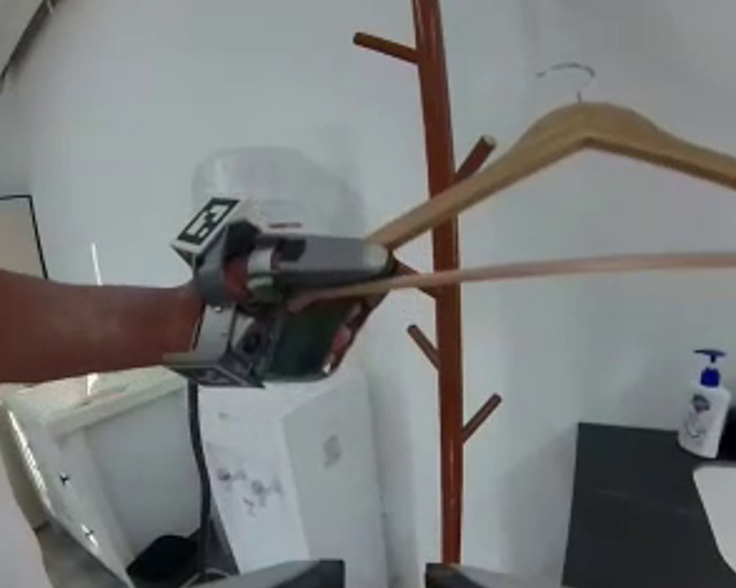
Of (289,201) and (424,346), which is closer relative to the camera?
(424,346)

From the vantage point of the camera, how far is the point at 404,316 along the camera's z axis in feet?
2.632

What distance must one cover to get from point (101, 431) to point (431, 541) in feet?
3.368

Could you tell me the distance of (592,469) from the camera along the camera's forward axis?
46.7cm

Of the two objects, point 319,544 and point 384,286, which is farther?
point 319,544

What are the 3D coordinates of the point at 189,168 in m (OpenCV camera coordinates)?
(-0.528, -0.386, 1.092)

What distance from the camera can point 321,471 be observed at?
2.275 ft

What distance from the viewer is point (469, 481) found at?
2.495 feet

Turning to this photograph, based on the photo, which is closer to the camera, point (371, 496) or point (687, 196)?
point (687, 196)

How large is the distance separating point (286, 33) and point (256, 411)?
870mm

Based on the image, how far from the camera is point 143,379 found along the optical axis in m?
1.170

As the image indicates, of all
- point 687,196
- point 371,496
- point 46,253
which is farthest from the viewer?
point 46,253

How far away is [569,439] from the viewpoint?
0.644m

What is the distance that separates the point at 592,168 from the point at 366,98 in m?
0.463

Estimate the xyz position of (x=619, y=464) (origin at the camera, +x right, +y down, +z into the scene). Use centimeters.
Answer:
(38.6, 24.5, 46.9)

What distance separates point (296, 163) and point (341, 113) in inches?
6.95

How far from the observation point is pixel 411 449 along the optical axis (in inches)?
32.74

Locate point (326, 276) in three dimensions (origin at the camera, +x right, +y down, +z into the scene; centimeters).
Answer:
(-2.9, -1.3, 27.0)

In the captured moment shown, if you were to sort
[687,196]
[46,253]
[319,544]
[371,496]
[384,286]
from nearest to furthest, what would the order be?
[384,286], [687,196], [319,544], [371,496], [46,253]

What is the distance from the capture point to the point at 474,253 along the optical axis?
712 mm

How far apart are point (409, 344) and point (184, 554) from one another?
3.352 feet

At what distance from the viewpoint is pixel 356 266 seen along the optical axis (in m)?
0.264

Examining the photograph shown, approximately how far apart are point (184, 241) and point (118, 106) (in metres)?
1.412
